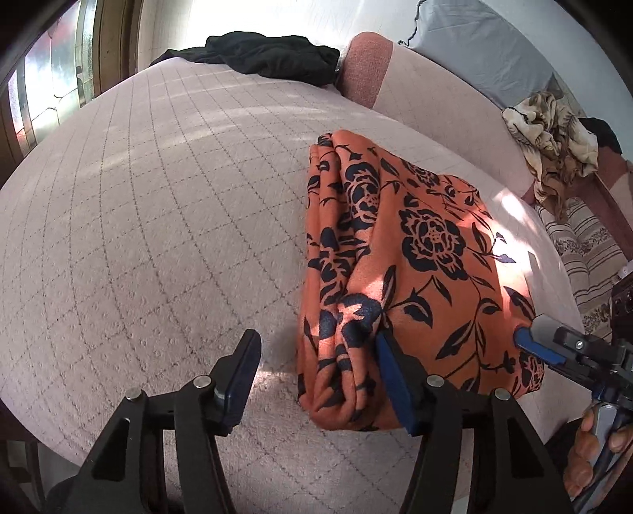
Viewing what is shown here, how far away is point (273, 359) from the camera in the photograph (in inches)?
5.28

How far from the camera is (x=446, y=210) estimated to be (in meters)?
0.206

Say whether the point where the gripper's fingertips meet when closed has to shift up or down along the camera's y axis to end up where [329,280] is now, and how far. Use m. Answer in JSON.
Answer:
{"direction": "up", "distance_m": 0.030}

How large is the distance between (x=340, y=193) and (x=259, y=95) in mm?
322

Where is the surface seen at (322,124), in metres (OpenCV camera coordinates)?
(0.010, -0.229, 0.328)

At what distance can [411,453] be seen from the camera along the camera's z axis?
0.417ft

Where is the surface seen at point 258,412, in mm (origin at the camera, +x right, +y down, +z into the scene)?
(-32, 78, 116)

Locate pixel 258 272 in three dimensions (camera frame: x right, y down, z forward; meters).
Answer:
(-0.039, 0.000, 0.161)

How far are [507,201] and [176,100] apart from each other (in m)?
0.765

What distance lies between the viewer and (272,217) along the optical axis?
0.192 m

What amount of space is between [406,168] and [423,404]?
0.780ft

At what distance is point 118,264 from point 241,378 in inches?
4.94

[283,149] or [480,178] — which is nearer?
[283,149]

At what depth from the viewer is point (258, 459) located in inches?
4.08

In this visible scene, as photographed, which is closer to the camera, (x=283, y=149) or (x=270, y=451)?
(x=270, y=451)

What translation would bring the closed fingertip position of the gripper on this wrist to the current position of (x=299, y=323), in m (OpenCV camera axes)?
(-0.010, -0.002, 0.020)

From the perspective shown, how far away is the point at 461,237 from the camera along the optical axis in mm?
190

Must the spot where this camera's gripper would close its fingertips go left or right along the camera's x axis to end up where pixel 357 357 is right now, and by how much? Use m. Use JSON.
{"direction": "right", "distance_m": 0.019}

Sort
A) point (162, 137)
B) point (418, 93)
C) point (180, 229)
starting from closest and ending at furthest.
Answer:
point (180, 229)
point (162, 137)
point (418, 93)

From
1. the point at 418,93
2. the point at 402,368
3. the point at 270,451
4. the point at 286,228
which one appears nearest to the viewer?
the point at 402,368

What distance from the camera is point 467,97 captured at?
0.447 metres

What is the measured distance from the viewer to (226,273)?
153mm

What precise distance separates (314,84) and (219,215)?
455mm

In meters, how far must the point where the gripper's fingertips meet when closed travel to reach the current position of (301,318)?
0.022

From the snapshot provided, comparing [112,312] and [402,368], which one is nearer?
[402,368]

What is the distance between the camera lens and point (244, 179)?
207 mm

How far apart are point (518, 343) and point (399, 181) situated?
173 millimetres
